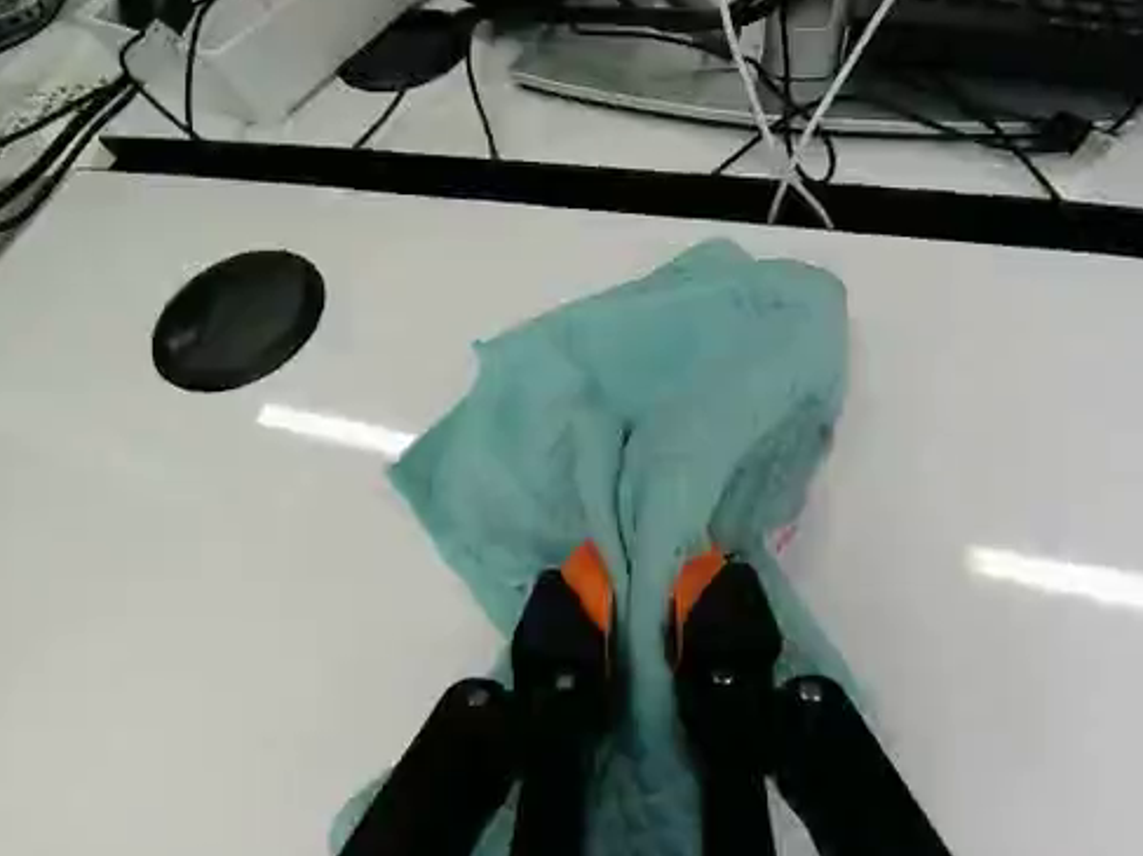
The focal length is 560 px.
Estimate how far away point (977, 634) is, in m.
0.194
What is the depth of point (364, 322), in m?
0.278
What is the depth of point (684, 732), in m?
0.127
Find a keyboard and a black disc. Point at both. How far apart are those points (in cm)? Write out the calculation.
Keyboard: pixel (1134, 24), depth: about 27.3 cm
Black disc: pixel (238, 320), depth: about 28.4 cm
Gap across the image: about 47.9 cm
Depth gap = 28.4 - 27.3 = 1.1 cm
Distance = sqrt(gap across the image^2 + depth gap^2) = sqrt(47.9^2 + 1.1^2) = 47.9 cm
